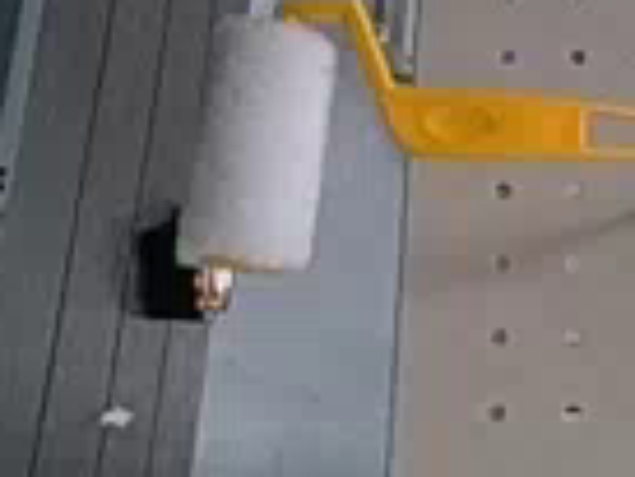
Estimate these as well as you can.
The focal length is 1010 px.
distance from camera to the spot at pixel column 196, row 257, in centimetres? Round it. 33 cm
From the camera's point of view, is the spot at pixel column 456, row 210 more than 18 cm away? yep
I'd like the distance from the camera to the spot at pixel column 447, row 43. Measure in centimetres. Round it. 42 cm
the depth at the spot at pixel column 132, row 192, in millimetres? 793 mm
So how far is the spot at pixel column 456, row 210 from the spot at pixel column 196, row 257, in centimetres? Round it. 12 cm
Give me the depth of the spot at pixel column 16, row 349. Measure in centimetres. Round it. 66 cm
